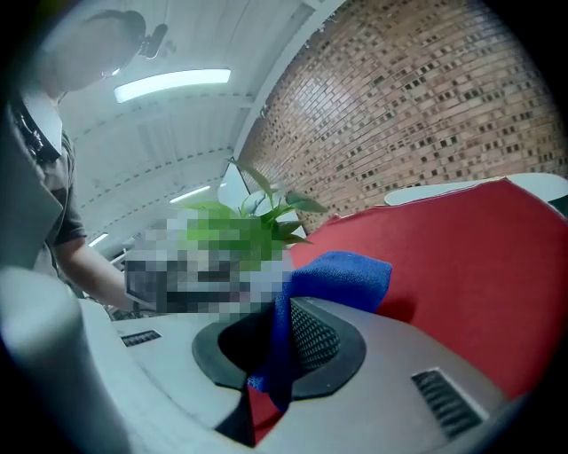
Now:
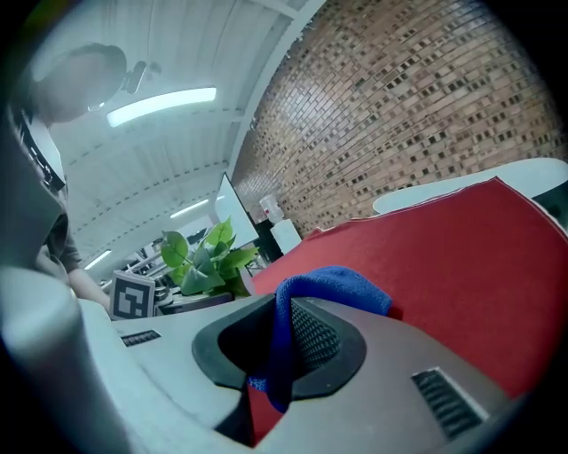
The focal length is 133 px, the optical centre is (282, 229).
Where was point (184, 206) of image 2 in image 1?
[184, 191]
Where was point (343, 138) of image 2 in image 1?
[356, 132]
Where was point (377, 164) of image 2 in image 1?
[388, 161]
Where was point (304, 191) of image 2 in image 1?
[312, 183]
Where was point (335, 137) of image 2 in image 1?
[349, 131]
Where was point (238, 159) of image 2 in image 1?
[244, 146]
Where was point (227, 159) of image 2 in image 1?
[232, 145]
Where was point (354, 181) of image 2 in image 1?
[364, 175]
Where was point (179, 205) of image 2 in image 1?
[180, 190]
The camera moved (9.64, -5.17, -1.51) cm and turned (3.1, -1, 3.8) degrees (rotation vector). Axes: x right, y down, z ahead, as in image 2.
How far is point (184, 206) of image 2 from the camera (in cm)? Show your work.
In image 1: (184, 191)
Lens distortion: too large to triangulate
Depth by eye: about 452.6 cm
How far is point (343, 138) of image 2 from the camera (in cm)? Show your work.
In image 1: (356, 132)
Lens distortion: too large to triangulate
Depth by eye: about 117.6 cm
